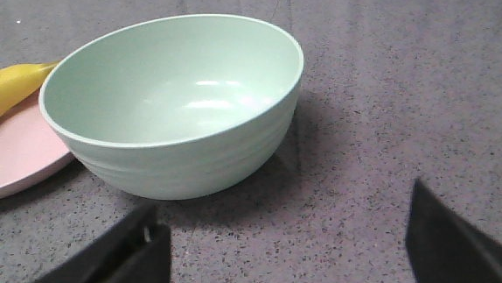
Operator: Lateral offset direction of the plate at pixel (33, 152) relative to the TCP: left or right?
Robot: left
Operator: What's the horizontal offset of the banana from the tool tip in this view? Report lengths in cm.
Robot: left: 27.4 centimetres
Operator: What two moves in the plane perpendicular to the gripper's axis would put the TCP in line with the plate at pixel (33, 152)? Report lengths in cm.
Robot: left: 23.3 centimetres / down: 10.7 centimetres
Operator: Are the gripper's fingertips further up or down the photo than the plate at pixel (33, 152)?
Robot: down
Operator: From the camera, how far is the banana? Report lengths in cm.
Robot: 45.6 centimetres
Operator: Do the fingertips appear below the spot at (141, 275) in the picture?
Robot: no
